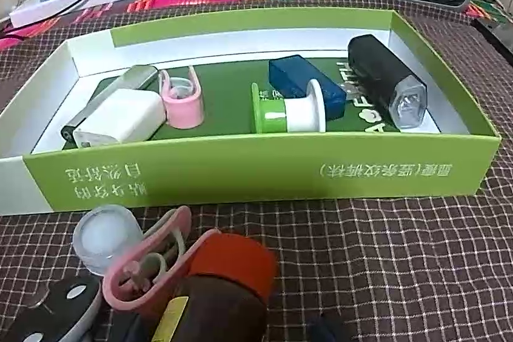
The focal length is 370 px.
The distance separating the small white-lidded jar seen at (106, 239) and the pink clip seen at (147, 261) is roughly 19 millimeters.
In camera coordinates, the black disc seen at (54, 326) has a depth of 110 millimeters.
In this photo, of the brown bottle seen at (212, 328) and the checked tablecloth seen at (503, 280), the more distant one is the checked tablecloth.
